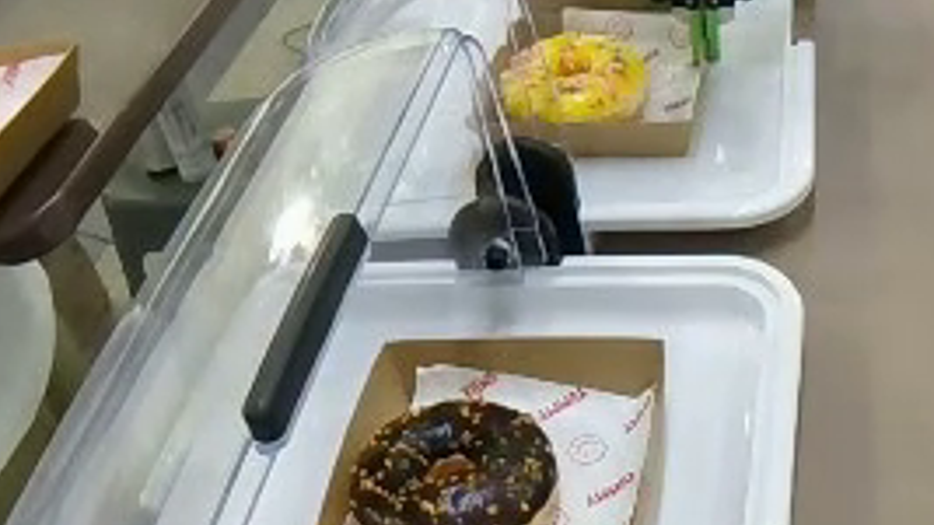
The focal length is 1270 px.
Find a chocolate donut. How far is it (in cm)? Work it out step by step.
Pixel: (460, 481)
Edges: (353, 470), (555, 490)
Size in the image = sqrt((555 - 353)^2 + (490 - 470)^2) = 203 px
Actual size: about 9.2 cm
Depth = focal length * actual size / size in the image = 1270 * 9.2 / 203 = 57.6 cm
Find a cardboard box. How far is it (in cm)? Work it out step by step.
Pixel: (606, 362)
Edges: (334, 463), (659, 463)
Size in the image = 659 - 334 = 325 px
Actual size: about 14.9 cm
Depth = focal length * actual size / size in the image = 1270 * 14.9 / 325 = 58.2 cm
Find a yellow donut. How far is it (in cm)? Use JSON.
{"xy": [575, 78], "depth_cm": 76.5}
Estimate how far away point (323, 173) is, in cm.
46.0
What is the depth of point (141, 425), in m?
0.393
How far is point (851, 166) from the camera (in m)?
0.723
